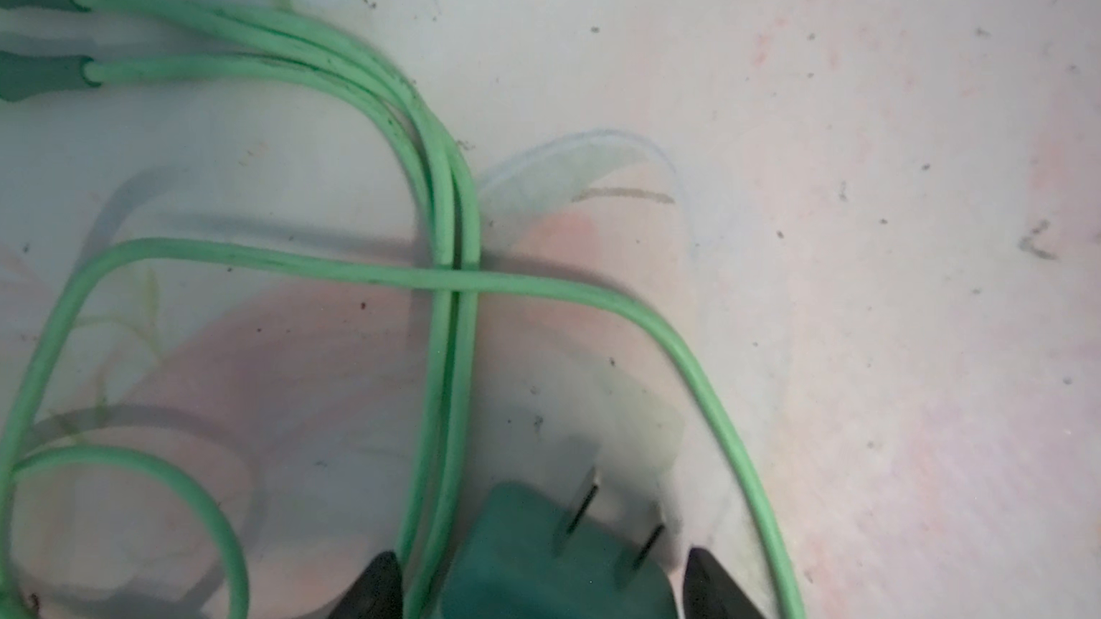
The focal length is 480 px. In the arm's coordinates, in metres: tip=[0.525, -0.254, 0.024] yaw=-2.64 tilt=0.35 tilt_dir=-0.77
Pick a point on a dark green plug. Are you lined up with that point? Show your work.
Dark green plug: at (561, 584)
Where the gripper would land: (534, 573)
Offset right in the picture ≈ 0.006 m
Offset up in the picture ≈ 0.006 m (measured parallel to the ground, though from here the point appears below the landing spot)
Picture right, in the arm's axes = (cos(yaw), sin(yaw)) = (cos(-2.64), sin(-2.64)) = (-0.877, -0.481)
Picture up, in the arm's axes = (-sin(yaw), cos(yaw)) = (0.481, -0.877)
Move = offset right × picture right + offset up × picture up = 0.006 × (-0.877, -0.481) + 0.006 × (0.481, -0.877) = (-0.002, -0.008) m
Target = tip + move = (0.525, -0.254) + (-0.002, -0.008) = (0.523, -0.262) m
Length of the move = √((-0.002)² + (-0.008)²) = 0.008 m
Lined up (within 0.02 m)? 0.008 < 0.02, so yes
